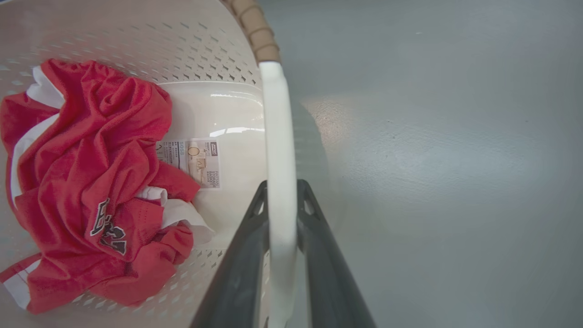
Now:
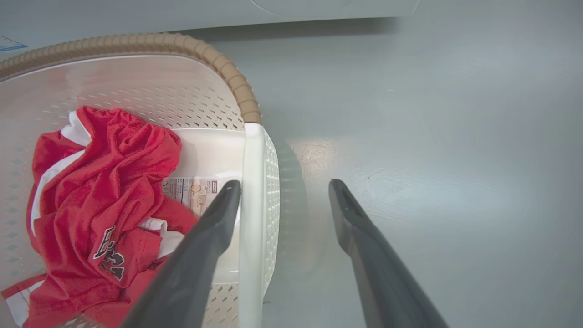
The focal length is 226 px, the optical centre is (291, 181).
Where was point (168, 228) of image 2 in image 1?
[169, 197]
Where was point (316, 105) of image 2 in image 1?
[332, 51]
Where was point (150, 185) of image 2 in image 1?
[143, 151]
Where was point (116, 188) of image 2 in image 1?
[104, 156]
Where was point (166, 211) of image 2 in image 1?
[164, 178]
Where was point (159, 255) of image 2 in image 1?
[163, 225]
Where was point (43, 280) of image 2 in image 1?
[39, 260]
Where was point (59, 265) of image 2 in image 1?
[53, 245]
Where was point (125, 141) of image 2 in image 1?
[105, 100]
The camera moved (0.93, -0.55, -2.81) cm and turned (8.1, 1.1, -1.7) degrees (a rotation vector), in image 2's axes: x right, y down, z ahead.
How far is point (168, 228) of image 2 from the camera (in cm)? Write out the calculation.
Same point in image 1: (169, 197)
Lens distortion: small
Corrected for the turn = (169, 197) rotated by (-8.1, -1.1, 1.7) degrees = (160, 226)
Shift in x = 160 − 168 = -8 px, too small to triangulate
Depth ≈ 21.6 cm
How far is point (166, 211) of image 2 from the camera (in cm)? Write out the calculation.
Same point in image 1: (164, 178)
Lens distortion: small
Corrected for the turn = (164, 178) rotated by (-8.1, -1.1, 1.7) degrees = (157, 206)
Shift in x = 157 − 166 = -9 px, too small to triangulate
Depth ≈ 21.8 cm
